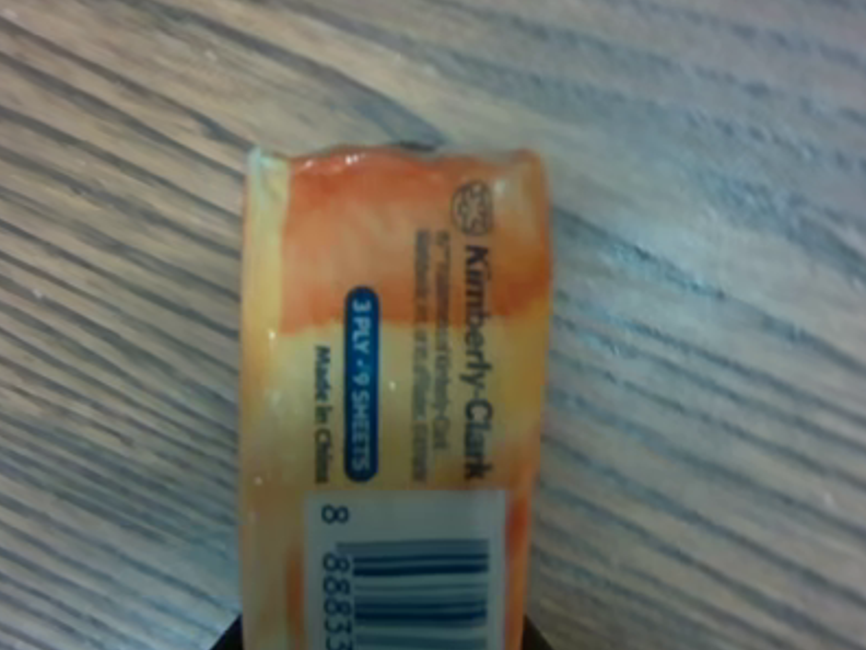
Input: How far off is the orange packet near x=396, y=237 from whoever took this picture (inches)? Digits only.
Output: 2.6
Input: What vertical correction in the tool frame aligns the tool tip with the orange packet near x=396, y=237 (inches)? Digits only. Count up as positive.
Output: +2.1
